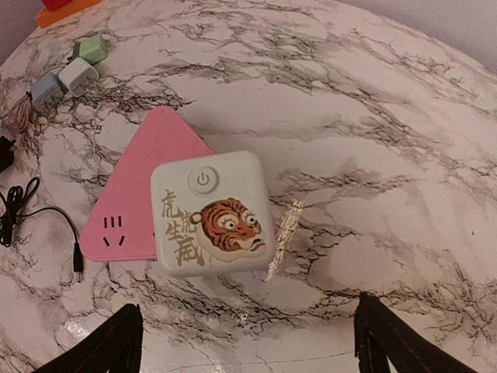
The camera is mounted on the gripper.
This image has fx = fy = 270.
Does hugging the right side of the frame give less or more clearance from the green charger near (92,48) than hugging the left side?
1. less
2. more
2
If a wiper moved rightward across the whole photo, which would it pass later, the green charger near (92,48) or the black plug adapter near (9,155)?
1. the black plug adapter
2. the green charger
2
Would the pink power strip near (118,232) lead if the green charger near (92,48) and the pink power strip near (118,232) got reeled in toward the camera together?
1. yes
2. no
1
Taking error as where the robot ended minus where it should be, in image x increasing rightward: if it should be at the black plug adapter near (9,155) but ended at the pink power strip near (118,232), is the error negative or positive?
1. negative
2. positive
2
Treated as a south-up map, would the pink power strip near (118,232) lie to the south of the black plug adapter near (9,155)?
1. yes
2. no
2
